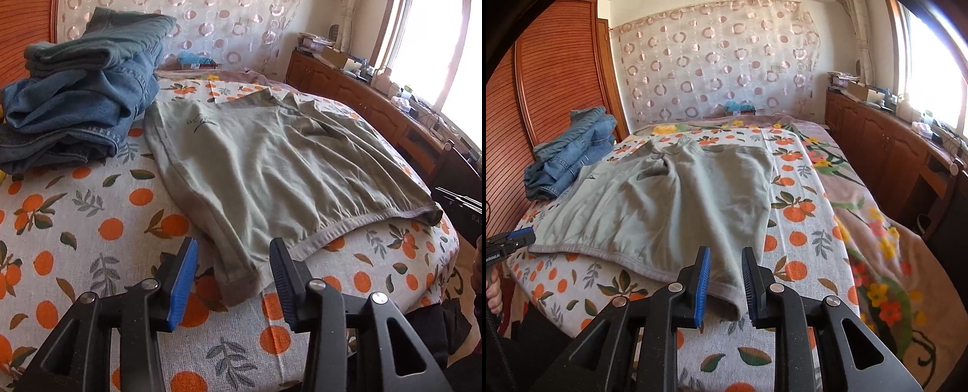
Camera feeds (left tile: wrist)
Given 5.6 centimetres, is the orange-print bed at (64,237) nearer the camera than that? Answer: nope
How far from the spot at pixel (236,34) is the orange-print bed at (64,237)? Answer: 218.2 centimetres
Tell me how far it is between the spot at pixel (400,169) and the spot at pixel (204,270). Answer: 31.8 centimetres
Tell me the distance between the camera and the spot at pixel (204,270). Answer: 14.2 centimetres
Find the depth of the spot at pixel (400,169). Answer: 26.9 centimetres
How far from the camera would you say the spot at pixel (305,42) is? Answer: 176.6 centimetres
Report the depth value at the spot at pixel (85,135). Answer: 14.7 centimetres
